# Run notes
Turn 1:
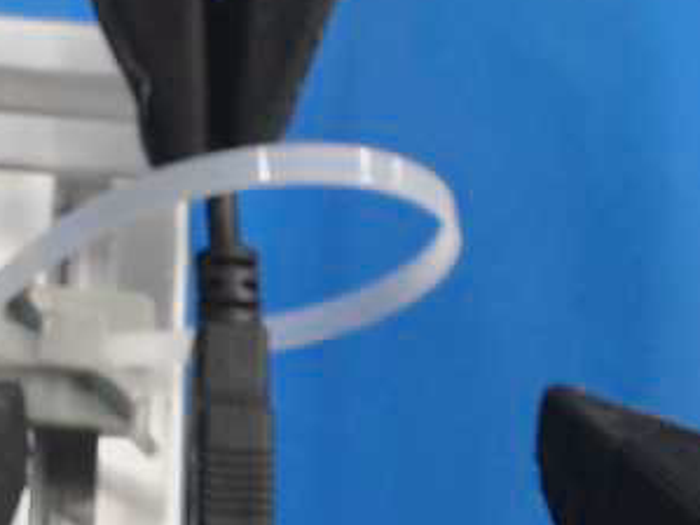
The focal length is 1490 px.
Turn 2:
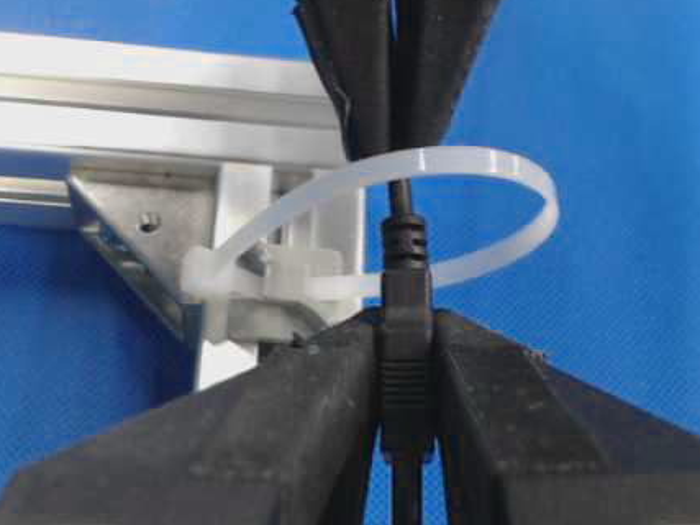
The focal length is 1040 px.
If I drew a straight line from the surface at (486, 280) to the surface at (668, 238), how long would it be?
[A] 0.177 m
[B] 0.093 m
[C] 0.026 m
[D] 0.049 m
[D]
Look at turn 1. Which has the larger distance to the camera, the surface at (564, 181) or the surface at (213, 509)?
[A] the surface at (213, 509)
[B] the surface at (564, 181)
[B]
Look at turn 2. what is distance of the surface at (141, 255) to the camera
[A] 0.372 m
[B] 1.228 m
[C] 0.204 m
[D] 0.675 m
[C]
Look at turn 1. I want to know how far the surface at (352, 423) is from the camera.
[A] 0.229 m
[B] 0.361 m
[A]
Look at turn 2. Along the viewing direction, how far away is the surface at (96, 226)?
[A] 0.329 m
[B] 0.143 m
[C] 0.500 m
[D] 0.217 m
[D]
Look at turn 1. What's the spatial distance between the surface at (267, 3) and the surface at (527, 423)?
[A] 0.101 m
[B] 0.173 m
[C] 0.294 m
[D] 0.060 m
[A]
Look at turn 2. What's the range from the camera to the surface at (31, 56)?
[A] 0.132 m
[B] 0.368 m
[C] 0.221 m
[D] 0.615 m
[C]
